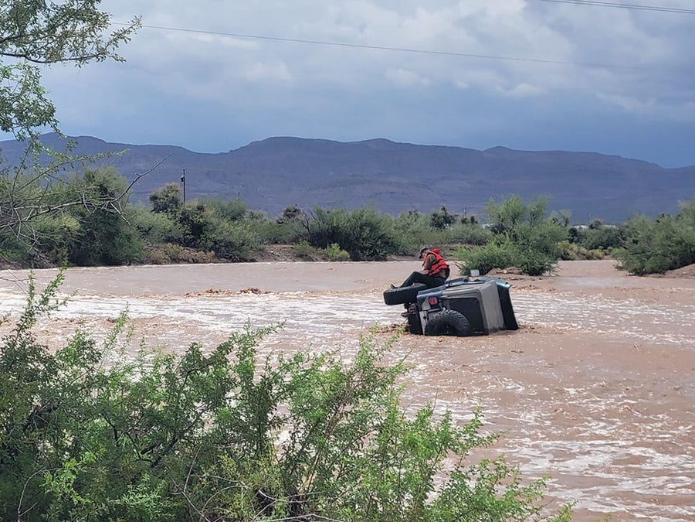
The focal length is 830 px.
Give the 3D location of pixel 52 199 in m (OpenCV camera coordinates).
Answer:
(-1.82, -0.38, 5.10)

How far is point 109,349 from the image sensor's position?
204 inches

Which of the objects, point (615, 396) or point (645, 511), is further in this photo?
point (615, 396)

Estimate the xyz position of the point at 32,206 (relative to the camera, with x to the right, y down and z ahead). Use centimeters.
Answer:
(-185, -32, 483)

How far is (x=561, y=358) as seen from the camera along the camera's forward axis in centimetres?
1326

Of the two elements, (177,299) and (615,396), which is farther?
(177,299)

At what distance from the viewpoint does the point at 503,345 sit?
1454 centimetres

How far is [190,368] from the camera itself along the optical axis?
4624mm

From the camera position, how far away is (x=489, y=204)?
40.1 metres

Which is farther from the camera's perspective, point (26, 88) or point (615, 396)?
point (615, 396)

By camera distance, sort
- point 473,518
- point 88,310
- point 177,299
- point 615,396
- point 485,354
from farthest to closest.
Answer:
1. point 177,299
2. point 88,310
3. point 485,354
4. point 615,396
5. point 473,518

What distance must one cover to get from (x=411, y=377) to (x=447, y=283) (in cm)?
493

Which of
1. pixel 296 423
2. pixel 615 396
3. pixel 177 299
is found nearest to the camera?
pixel 296 423

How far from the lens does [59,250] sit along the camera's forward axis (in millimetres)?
6560

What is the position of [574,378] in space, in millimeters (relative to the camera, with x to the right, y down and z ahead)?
(3199, 1652, 11705)

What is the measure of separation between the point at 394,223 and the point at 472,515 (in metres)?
61.1

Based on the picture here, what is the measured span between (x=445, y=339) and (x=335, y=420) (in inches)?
428

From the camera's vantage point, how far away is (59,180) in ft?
17.1

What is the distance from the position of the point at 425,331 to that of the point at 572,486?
335 inches

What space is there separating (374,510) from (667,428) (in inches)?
255

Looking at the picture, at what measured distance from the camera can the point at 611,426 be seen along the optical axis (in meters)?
9.10

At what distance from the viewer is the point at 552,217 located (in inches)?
1526

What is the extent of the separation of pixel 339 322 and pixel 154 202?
38.7 m
